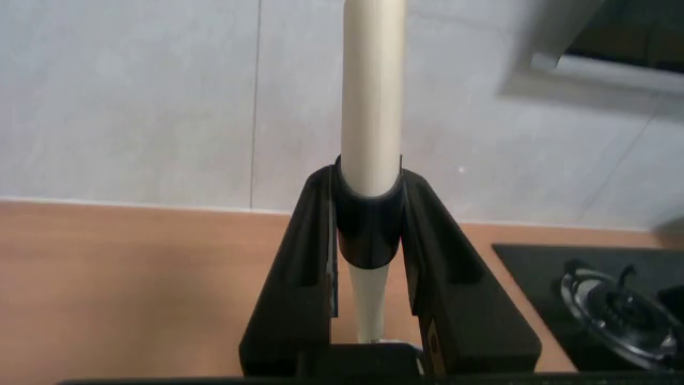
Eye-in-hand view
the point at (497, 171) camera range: 722 mm.
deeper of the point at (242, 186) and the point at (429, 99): The point at (242, 186).
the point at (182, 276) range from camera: 538 mm.
